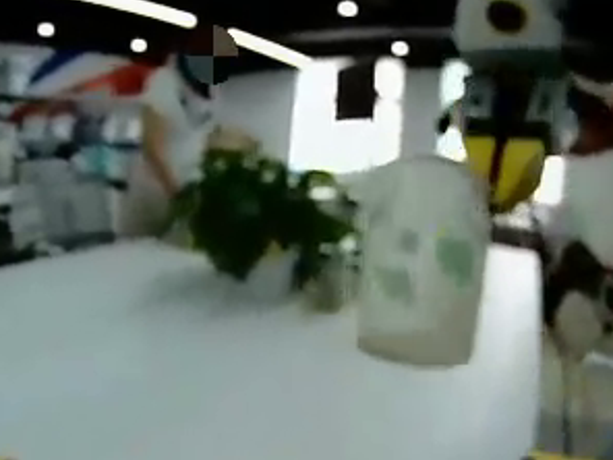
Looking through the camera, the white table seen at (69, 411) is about 42.7cm away.
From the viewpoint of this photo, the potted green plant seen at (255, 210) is 78.9cm away.
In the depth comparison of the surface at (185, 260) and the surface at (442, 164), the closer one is the surface at (442, 164).
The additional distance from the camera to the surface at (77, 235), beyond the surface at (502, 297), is 143.9cm.
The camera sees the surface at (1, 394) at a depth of 42.6cm.
